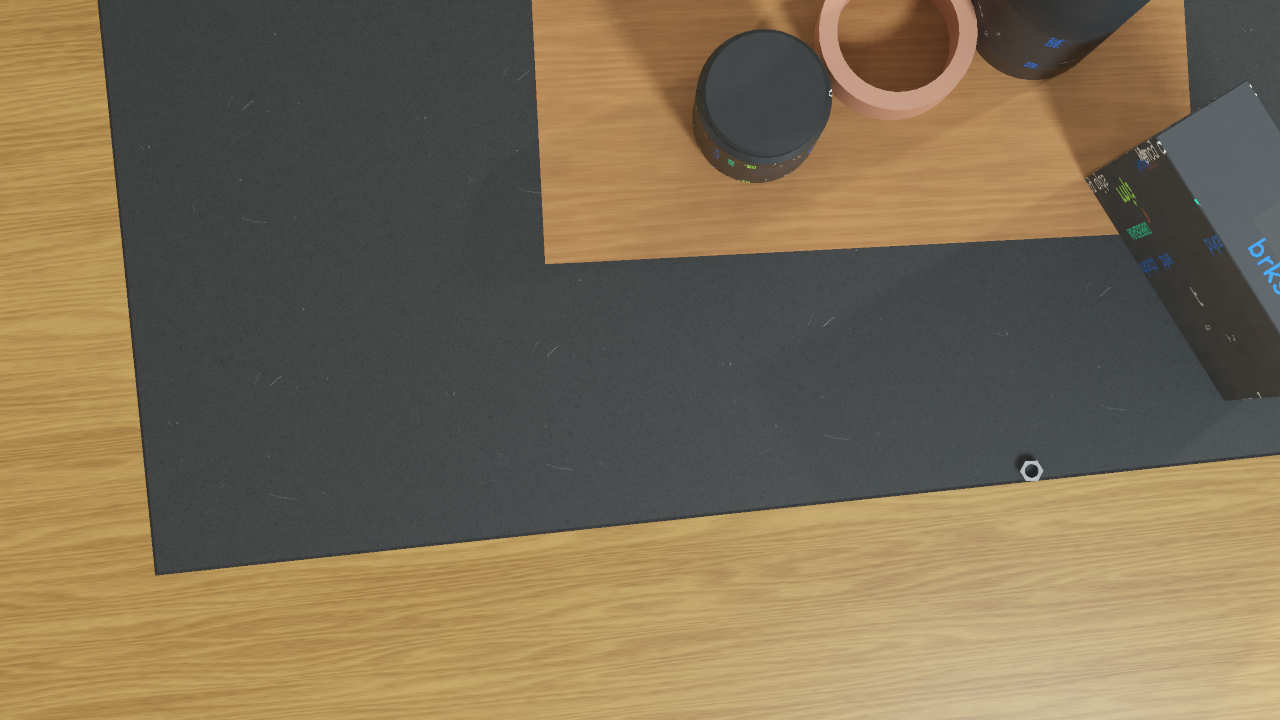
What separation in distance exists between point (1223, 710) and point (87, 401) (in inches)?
46.10

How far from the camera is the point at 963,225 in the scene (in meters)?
1.592

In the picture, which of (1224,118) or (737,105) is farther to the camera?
(737,105)

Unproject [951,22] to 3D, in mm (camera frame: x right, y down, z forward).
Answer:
(197, -214, 1576)

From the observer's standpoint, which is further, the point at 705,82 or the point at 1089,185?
the point at 1089,185

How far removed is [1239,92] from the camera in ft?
4.513

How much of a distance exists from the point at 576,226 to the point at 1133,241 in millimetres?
352

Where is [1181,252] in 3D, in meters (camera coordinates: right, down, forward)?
(0.320, -0.063, 1.469)

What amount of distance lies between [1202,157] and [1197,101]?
0.232 meters

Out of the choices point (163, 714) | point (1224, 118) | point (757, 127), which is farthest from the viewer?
point (163, 714)

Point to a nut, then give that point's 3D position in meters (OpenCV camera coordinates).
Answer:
(1037, 474), at (0.252, 0.073, 1.581)

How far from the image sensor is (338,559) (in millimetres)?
2476

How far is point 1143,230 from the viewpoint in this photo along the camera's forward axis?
1525mm

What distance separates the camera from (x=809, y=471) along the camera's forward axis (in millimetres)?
1587

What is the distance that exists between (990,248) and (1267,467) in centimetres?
99.0

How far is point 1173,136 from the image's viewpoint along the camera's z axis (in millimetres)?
1375

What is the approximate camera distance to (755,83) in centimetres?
146.4

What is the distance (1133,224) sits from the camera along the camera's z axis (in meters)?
1.540
